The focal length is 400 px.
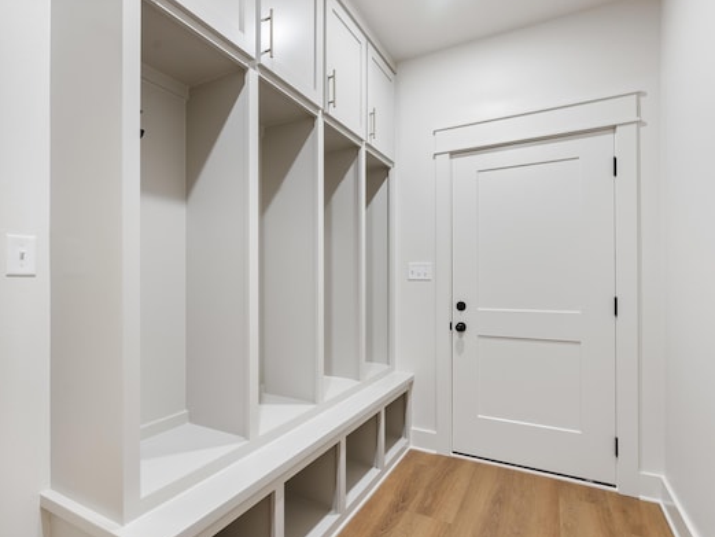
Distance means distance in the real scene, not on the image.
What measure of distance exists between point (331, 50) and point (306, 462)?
1.93m

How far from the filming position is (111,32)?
3.53ft

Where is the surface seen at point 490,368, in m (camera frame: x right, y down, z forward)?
(0.84, 0.64, 2.58)

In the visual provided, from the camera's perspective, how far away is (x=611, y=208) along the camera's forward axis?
232cm

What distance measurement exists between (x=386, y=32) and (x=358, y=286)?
1.60 m

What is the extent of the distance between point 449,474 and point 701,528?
3.72ft

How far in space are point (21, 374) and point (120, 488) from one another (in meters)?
0.48

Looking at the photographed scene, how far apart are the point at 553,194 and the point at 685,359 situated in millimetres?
1075

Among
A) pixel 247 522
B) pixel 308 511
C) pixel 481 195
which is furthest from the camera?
pixel 481 195

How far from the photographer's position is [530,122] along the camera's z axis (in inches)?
98.2

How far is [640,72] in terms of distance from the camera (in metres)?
2.30

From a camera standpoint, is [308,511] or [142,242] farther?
[308,511]

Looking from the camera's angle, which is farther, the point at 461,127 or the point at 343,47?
the point at 461,127

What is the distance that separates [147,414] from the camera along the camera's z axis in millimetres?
1513

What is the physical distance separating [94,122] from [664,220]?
2.56 meters

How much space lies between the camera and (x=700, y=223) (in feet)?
5.49

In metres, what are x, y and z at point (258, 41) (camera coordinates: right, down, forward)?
(-0.37, -0.85, 1.52)

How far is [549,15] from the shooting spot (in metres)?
2.45

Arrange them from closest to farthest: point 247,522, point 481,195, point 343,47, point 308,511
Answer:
point 247,522 → point 308,511 → point 343,47 → point 481,195

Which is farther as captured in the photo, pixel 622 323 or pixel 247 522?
pixel 622 323

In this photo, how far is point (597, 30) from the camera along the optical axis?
2386 mm

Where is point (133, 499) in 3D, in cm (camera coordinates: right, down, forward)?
(-60, 62, 104)

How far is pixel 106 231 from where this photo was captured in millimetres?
1080
